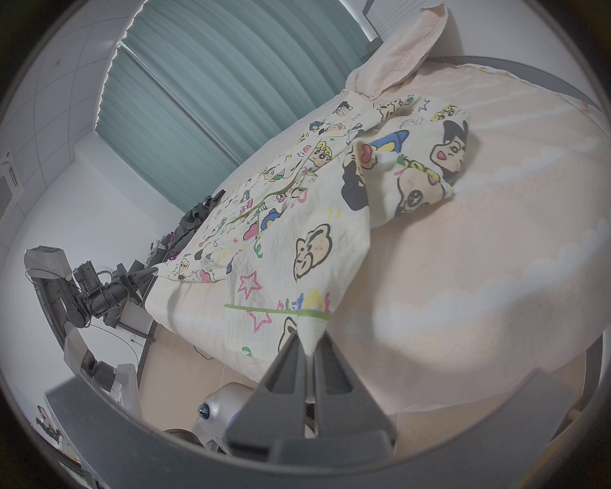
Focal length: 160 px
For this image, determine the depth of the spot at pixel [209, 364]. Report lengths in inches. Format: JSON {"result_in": 29.2}
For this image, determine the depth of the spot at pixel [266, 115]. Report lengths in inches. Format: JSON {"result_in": 51.4}
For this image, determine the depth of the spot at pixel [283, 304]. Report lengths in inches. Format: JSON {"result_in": 4.7}
